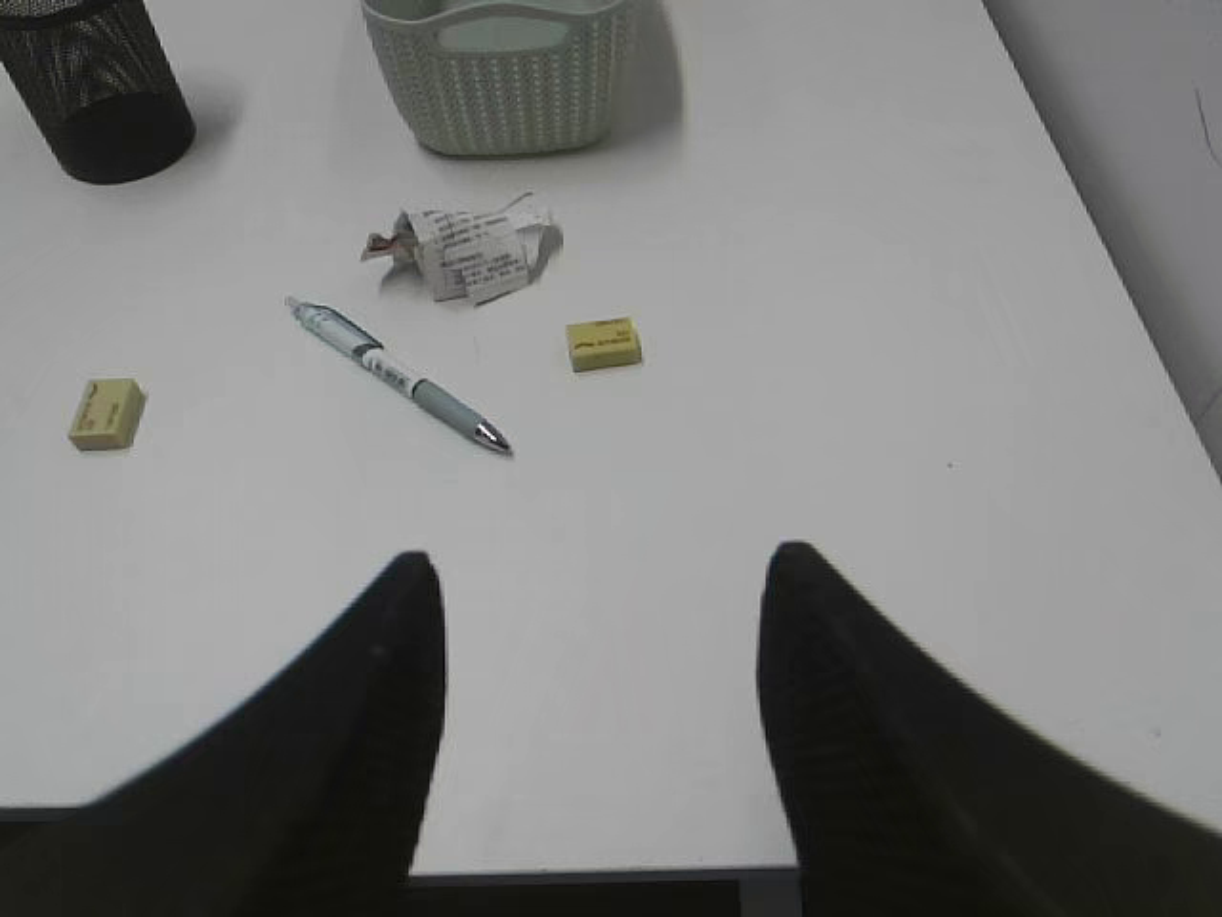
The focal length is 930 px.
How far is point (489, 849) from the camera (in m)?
0.315
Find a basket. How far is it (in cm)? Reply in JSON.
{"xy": [508, 86], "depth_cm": 49.2}
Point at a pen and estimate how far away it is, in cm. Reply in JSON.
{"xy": [396, 373], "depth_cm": 43.3}
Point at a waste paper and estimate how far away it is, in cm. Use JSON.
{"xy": [464, 251], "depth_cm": 45.5}
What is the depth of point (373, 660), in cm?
9.0
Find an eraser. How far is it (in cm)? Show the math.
Pixel: (604, 346)
Edge pixels: (570, 349), (640, 339)
Apparent span = √((640 − 570)² + (349 − 339)²) = 71 px
True span ≈ 3.3 cm
Distance = focal length × true span / apparent span = 930 × 3.3 / 71 = 43.2 cm
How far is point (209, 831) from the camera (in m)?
0.064
